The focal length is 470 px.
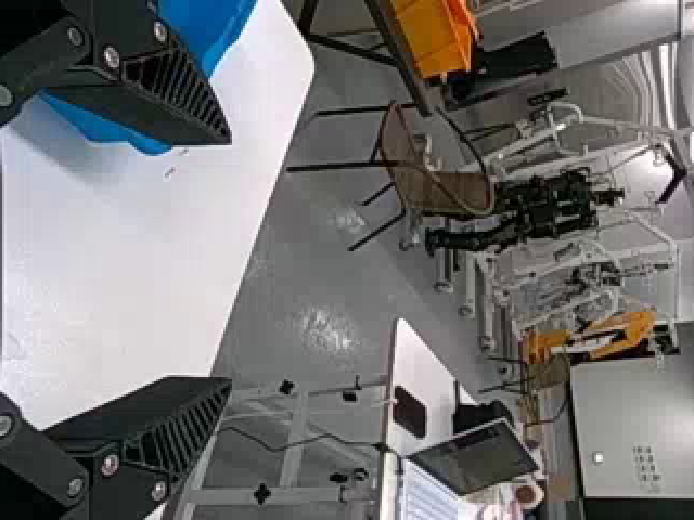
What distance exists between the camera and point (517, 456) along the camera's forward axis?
105.5 centimetres

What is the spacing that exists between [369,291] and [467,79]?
3.440m

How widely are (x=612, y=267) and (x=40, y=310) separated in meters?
4.274

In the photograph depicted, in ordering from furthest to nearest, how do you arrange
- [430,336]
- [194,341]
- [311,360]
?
[430,336]
[311,360]
[194,341]

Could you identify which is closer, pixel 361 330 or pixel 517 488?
pixel 517 488

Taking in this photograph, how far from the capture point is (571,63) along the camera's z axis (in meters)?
4.607

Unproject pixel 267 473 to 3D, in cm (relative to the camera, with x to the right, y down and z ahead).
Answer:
(-26.9, 73.9, 165.6)

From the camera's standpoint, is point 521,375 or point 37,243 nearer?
point 37,243

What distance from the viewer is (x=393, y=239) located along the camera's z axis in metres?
3.014

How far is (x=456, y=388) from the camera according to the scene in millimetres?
1392

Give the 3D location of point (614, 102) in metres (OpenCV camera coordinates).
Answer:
(2.863, -1.687, 4.739)

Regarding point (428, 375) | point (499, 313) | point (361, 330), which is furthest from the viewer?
point (499, 313)

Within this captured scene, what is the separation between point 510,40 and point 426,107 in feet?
13.867

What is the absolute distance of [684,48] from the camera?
4284mm

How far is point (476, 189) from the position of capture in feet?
7.242

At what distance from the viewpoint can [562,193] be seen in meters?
2.895

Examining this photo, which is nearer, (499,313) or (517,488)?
(517,488)

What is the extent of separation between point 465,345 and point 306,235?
7.480 feet

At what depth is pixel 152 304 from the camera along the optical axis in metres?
0.477

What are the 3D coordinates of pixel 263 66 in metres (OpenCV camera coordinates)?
(-0.123, -0.291, 0.718)

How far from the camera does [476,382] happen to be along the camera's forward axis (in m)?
3.993

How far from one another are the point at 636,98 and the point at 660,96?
0.243 m

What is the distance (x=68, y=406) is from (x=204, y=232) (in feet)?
0.740
